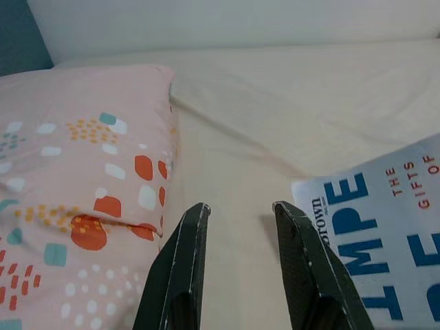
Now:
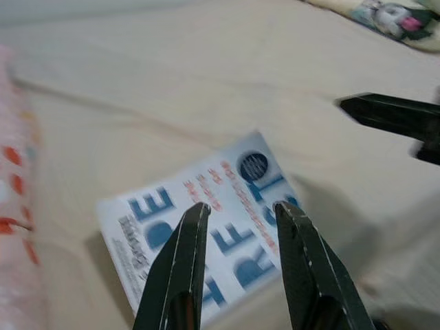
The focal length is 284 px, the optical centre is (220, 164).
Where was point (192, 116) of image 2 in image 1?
[316, 162]
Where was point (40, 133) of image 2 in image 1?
[180, 148]
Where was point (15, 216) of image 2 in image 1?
[157, 225]
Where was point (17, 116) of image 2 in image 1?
[169, 133]
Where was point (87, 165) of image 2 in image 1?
[212, 188]
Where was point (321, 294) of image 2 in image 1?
on the gripper
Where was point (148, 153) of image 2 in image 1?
[267, 191]
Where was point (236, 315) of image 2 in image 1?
out of view
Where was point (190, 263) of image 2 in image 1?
on the gripper
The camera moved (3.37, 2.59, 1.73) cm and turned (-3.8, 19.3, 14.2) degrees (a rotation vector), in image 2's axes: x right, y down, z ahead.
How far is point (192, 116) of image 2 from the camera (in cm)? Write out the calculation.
In image 1: (316, 162)
Lens distortion: small
Without the rotation = (316, 162) rotated by (3.8, -19.3, -14.2) degrees = (213, 133)
Shift in x = 213 - 192 = 21 px
Pixels from centre = 213 - 220 = -7 px
Depth = (focal length * move right - pixels from centre * move ahead) / shift = (284 * 3.37 - (-7) * 1.73) / 21 = (957.08 - (-12.11)) / 21 = 969.19 / 21 = 46.2 cm
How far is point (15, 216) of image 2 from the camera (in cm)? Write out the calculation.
In image 1: (157, 225)
Lens distortion: small
Without the rotation = (157, 225) rotated by (3.8, -19.3, -14.2) degrees = (65, 240)
Shift in x = 65 - 15 = 50 px
Pixels from centre = 65 - 220 = -155 px
Depth = (focal length * move right - pixels from centre * move ahead) / shift = (284 * 3.37 - (-155) * 1.73) / 50 = (957.08 - (-268.15)) / 50 = 1225.23 / 50 = 24.5 cm
